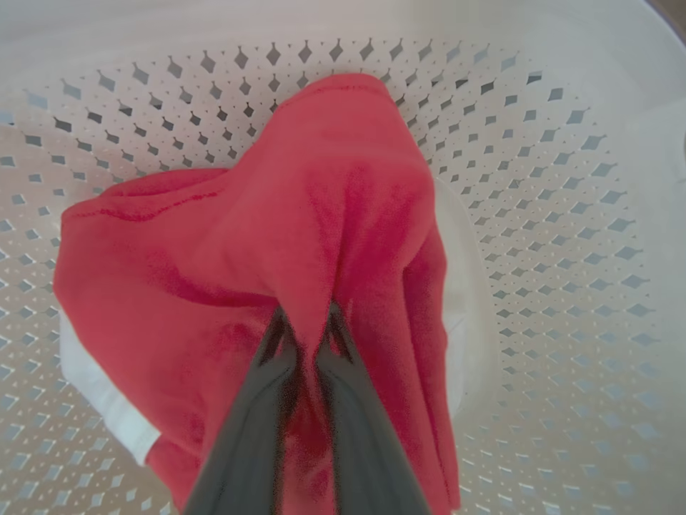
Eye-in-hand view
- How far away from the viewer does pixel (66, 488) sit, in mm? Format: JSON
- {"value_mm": 156}
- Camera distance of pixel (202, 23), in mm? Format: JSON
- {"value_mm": 127}
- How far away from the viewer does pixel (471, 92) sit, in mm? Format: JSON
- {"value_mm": 151}
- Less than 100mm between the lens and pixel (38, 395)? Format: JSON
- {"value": false}
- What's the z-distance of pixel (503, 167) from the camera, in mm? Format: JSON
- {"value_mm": 160}
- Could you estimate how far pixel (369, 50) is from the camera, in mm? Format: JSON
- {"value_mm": 148}
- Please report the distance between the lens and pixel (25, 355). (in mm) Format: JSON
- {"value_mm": 161}
